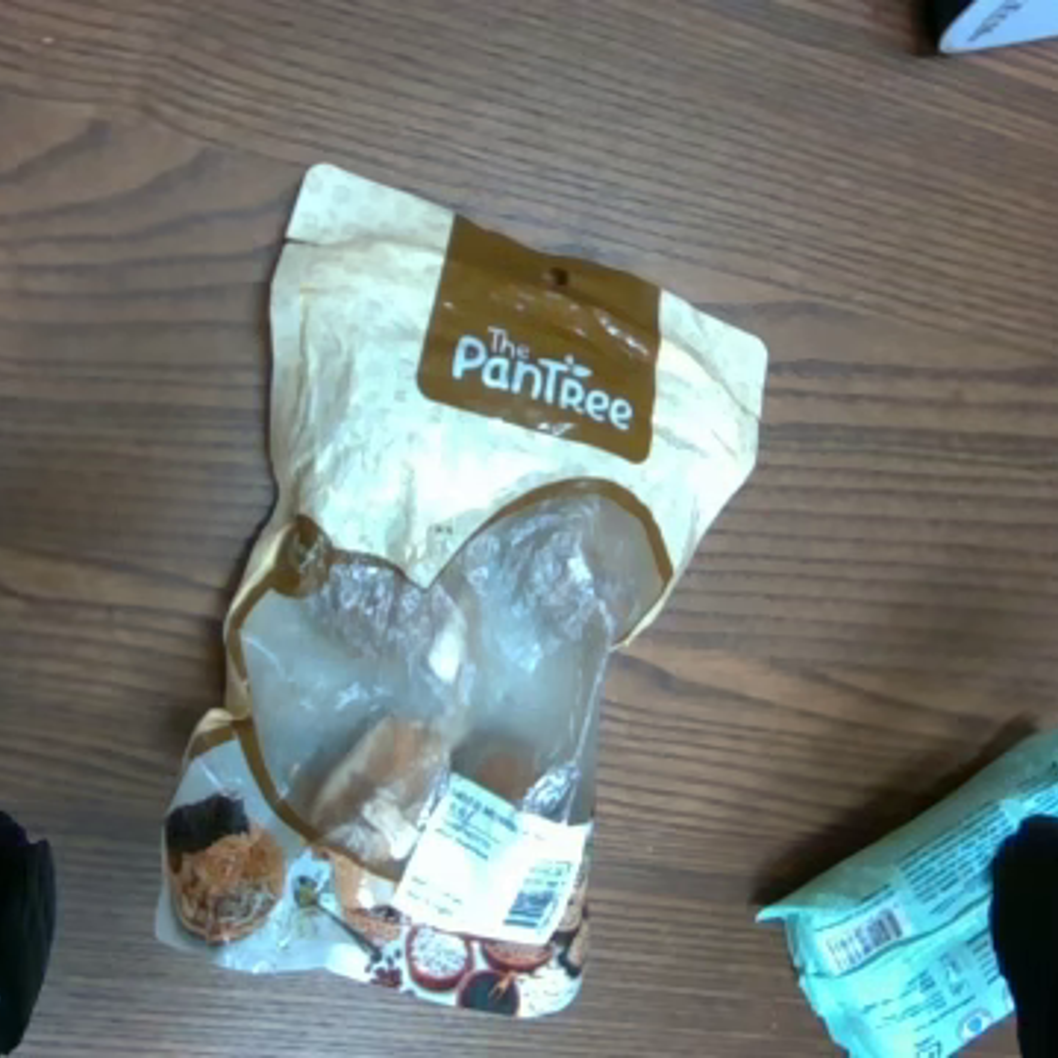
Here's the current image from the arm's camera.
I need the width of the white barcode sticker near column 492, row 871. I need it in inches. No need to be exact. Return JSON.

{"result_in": 2}

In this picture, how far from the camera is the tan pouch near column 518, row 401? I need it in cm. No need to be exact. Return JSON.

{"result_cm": 26}

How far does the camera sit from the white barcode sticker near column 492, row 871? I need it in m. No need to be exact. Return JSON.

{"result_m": 0.27}

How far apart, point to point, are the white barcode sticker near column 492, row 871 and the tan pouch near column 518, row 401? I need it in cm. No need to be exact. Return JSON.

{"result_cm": 13}

